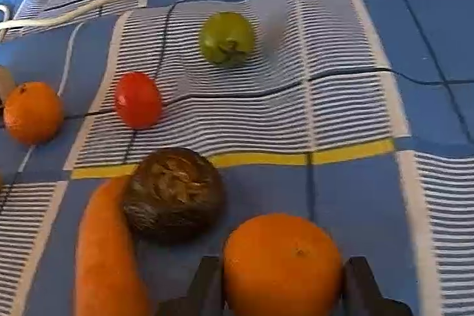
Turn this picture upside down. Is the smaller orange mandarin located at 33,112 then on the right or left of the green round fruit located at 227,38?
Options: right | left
right
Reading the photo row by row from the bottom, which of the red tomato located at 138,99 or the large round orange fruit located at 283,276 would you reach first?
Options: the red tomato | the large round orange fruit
the large round orange fruit
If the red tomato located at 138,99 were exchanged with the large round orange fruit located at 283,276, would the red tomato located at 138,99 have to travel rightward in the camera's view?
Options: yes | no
yes
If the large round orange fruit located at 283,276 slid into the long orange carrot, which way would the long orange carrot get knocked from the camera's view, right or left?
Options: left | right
left
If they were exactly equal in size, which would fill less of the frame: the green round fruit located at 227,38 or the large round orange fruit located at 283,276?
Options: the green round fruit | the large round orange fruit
the green round fruit
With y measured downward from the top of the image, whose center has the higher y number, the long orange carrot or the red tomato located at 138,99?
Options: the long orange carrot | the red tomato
the long orange carrot
